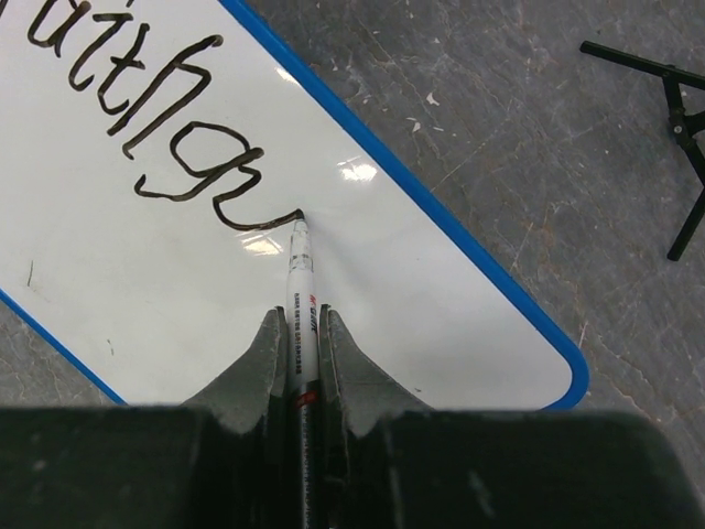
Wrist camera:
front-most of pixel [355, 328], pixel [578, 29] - pixel [355, 328]
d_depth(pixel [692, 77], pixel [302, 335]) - 10.2in
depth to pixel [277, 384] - 3.4in
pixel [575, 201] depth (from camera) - 15.4in
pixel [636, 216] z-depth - 16.0in
